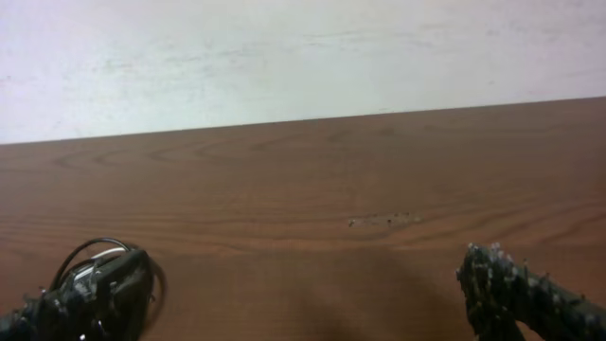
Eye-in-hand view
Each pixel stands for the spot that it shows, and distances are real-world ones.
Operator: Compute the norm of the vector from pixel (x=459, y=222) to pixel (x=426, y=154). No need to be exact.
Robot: 15 cm
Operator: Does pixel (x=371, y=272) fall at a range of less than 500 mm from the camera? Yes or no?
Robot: Yes
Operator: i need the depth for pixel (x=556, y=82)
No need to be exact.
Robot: 55 cm
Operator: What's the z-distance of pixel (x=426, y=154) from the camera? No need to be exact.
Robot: 45 cm
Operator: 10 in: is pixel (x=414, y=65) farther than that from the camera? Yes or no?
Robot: Yes
